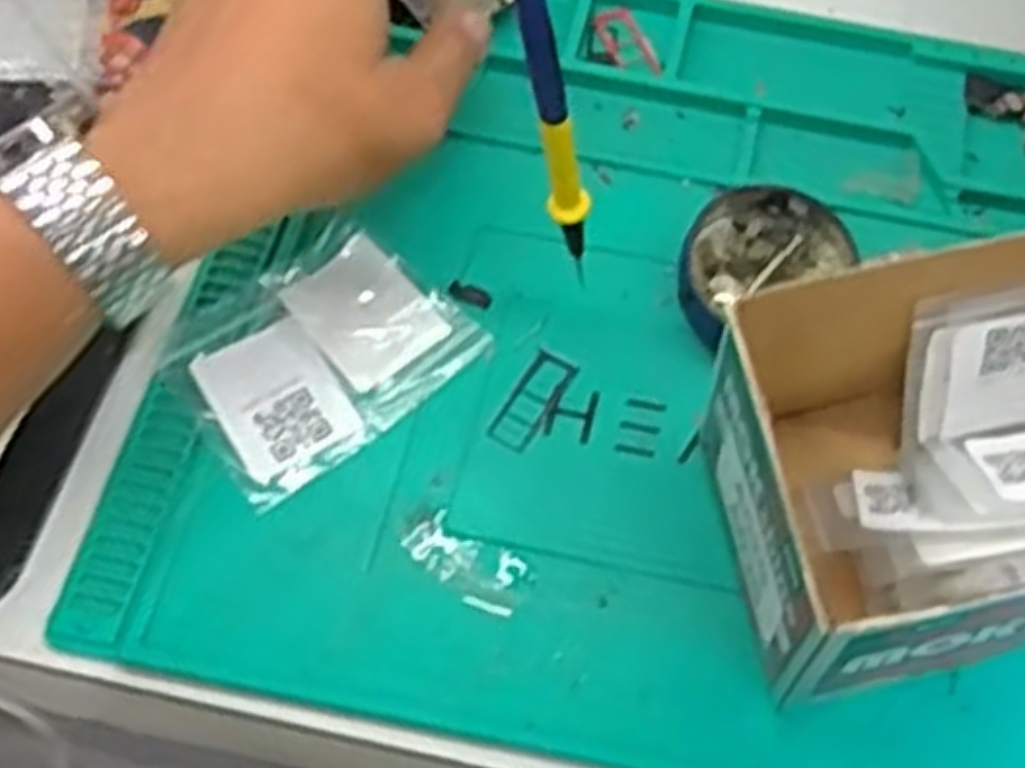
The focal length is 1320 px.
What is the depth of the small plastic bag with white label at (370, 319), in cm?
45.7
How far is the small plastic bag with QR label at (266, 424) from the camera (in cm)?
43.7
